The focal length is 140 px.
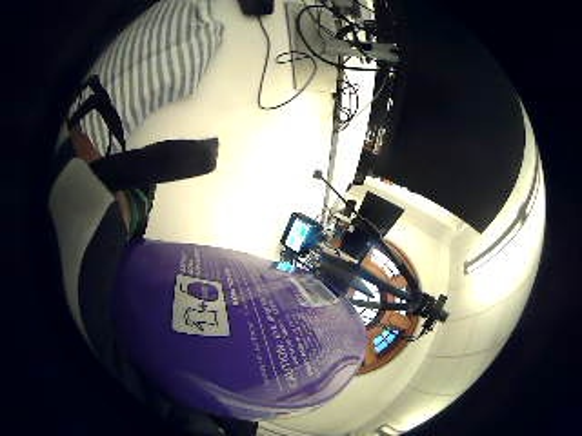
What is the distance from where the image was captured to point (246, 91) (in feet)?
0.513

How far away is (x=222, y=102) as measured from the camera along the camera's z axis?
0.459 ft

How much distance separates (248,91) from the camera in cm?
15.9

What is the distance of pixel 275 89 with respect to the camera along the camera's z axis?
0.630 ft

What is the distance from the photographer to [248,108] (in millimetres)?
175

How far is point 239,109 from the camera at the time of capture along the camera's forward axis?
16.5cm

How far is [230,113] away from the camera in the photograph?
0.158 meters

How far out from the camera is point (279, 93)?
202mm
